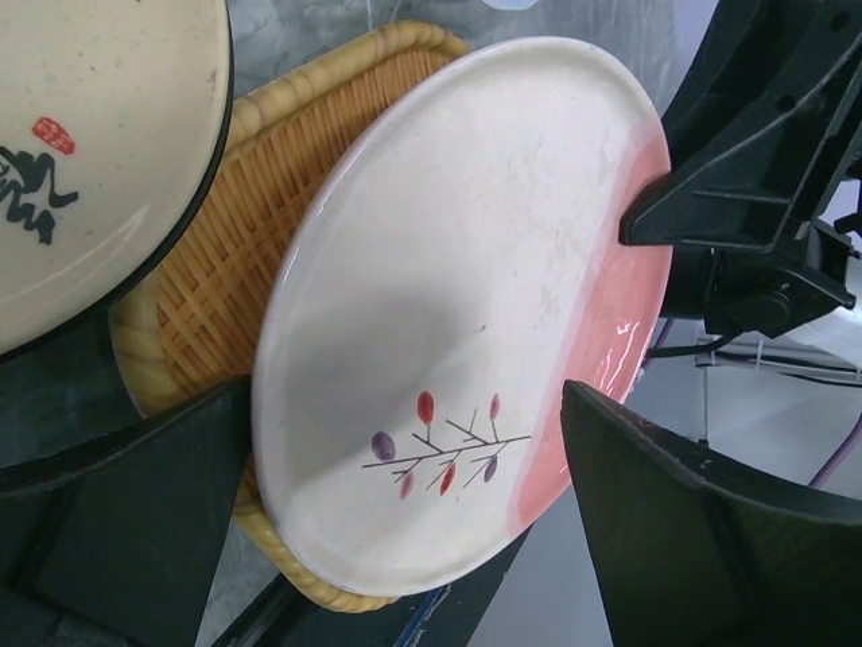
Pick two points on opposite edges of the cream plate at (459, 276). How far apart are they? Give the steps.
Physical span ≈ 18.4 cm
Edge pixels: (300, 559), (620, 65)
Span in the image = √((620 − 300)² + (559 − 65)²) = 589 px
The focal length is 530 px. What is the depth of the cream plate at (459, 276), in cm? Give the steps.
Distance from the camera = focal length × physical span / span in the image = 530 × 18.4 / 589 = 16.6 cm
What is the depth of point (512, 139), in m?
0.160
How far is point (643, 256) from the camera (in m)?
0.237
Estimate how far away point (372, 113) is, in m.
0.191
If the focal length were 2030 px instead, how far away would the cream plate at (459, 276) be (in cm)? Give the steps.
Distance from the camera = focal length × physical span / span in the image = 2030 × 18.4 / 589 = 63.4 cm
